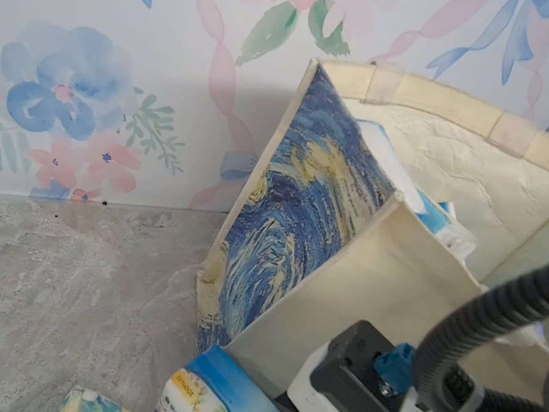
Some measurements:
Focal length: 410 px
**Tell me which of the spot at (168, 365) and the spot at (497, 224) is more distant from the lens. Use a full sentence.**
Comparing the spot at (497, 224) and the spot at (168, 365), the more distant object is the spot at (497, 224).

**So is the spot at (271, 296) further from the camera than 200 mm, would you say?**
Yes

**For the log: distance between the spot at (46, 99) and the spot at (540, 71)? Reply in plain English.**
Straight-line distance, the spot at (46, 99) to the spot at (540, 71): 728 mm.

